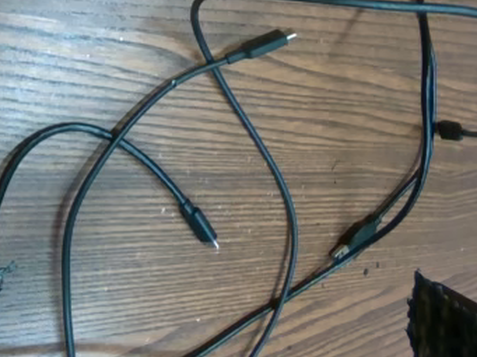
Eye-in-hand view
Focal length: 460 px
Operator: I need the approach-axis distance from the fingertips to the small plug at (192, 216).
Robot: It's 14.1 cm.
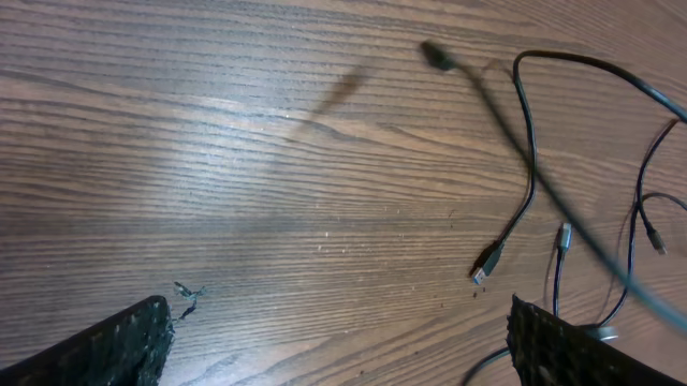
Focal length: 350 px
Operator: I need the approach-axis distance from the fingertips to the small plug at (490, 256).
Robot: It's 20.4 cm.
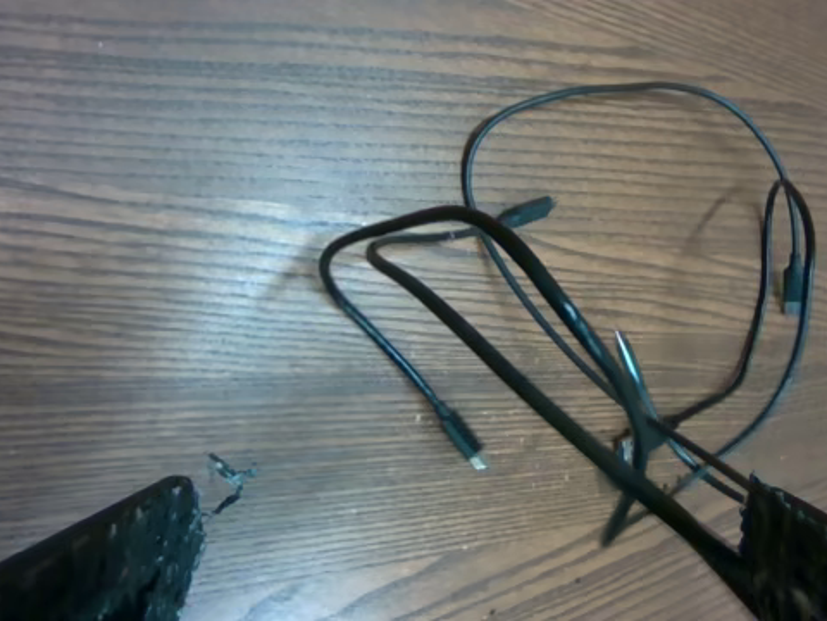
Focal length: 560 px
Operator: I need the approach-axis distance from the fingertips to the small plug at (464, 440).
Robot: It's 15.1 cm.
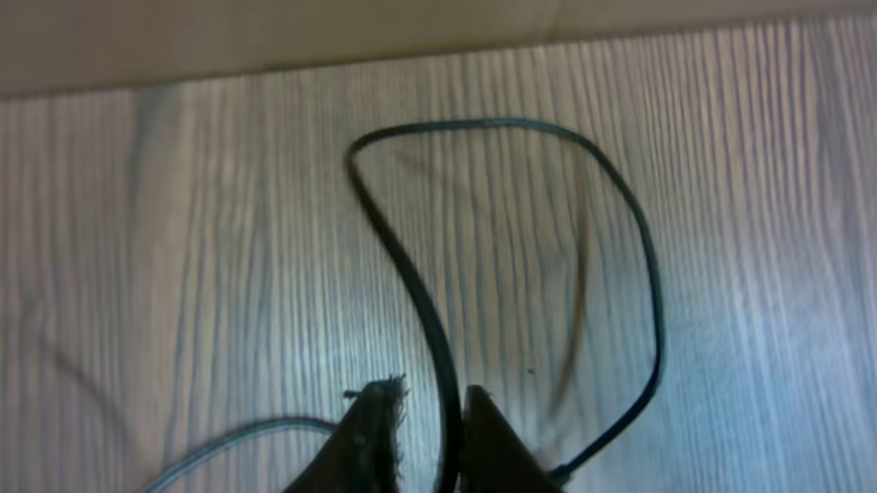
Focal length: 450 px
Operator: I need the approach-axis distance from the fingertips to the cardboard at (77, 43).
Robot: It's 15.0 cm.
